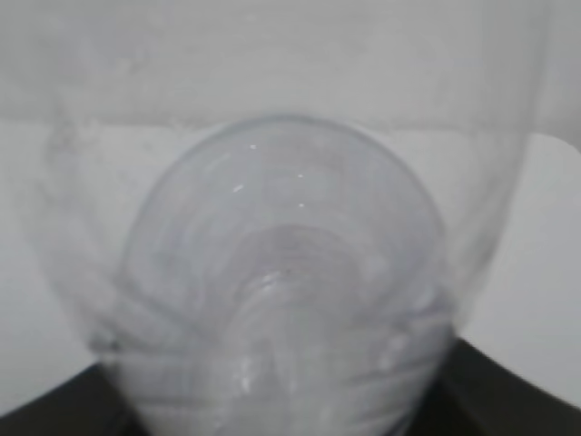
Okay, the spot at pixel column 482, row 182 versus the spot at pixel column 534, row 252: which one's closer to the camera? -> the spot at pixel column 534, row 252
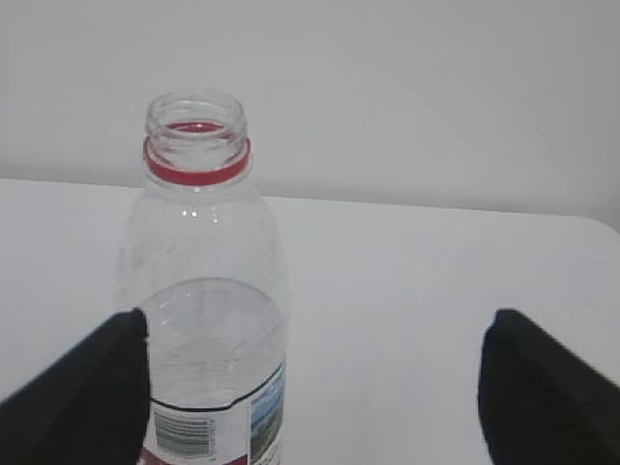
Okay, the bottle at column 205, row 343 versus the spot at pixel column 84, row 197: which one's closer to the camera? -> the bottle at column 205, row 343
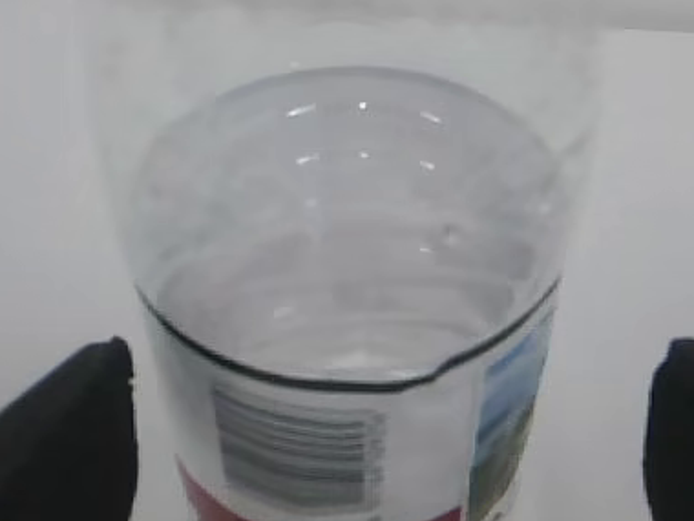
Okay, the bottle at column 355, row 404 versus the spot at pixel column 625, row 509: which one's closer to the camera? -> the bottle at column 355, row 404
